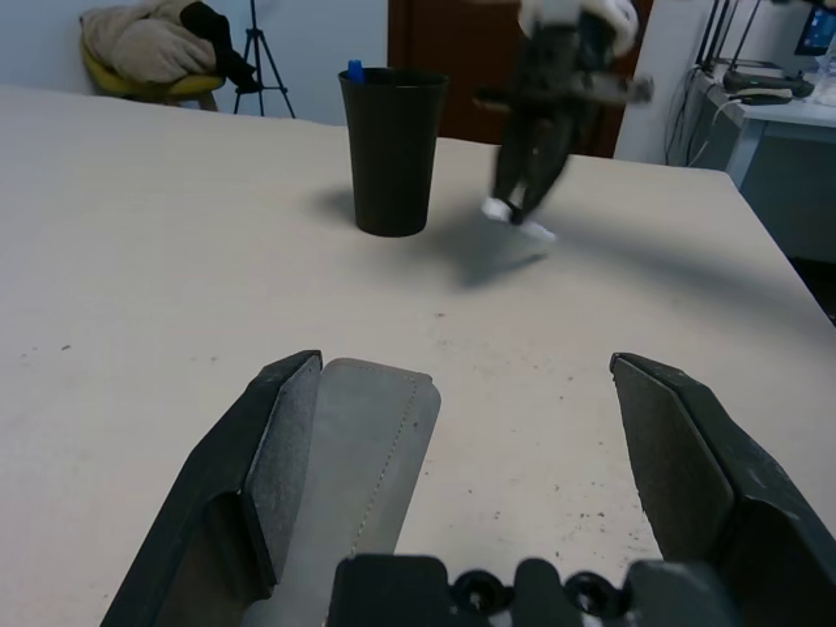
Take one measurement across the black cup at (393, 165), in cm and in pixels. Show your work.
Actual span ≈ 13.0 cm
Edges: (393, 69), (393, 235)
Span in pixels = 235 − 69 = 166 px
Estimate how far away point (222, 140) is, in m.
0.620
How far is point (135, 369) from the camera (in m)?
0.265
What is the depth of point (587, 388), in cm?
26.5
